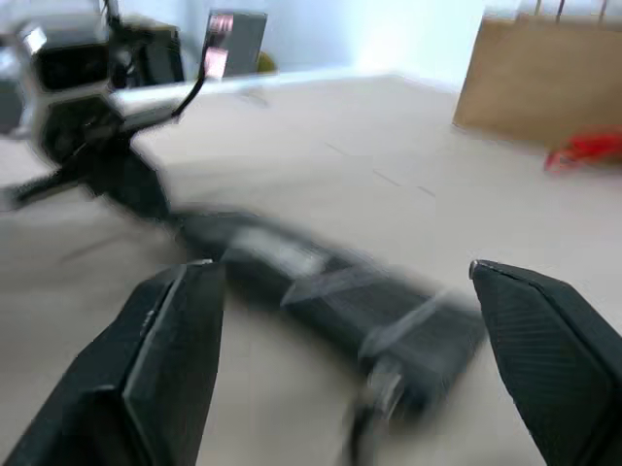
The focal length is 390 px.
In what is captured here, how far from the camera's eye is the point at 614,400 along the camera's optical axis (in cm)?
5.6

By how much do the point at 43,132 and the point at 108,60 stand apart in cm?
6.1

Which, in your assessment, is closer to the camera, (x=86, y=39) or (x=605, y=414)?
(x=605, y=414)

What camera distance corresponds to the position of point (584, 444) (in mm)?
61

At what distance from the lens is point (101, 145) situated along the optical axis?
26.0 cm

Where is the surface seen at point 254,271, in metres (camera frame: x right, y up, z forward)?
(-0.029, -0.024, 0.226)

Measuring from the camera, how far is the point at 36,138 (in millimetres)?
243

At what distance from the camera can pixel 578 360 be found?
62 mm

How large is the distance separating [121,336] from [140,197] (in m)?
0.228

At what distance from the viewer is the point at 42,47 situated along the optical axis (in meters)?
0.219

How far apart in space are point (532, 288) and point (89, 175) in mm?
272

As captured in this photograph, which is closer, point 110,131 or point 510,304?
point 510,304

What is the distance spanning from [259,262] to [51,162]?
0.154m

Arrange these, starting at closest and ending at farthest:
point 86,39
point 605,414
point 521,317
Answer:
point 605,414 → point 521,317 → point 86,39

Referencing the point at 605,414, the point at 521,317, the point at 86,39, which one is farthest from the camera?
the point at 86,39

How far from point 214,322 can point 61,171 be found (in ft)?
0.739

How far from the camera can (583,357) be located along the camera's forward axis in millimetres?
61

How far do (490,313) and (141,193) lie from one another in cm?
24.2

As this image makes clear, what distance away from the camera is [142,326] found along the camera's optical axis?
6.3 centimetres

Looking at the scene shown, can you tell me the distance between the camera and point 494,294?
9.1 cm

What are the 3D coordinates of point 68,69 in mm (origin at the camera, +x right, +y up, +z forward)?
(-139, 95, 228)

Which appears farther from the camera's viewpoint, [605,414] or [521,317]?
[521,317]

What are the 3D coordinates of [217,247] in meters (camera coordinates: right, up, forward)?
(-0.055, -0.011, 0.248)
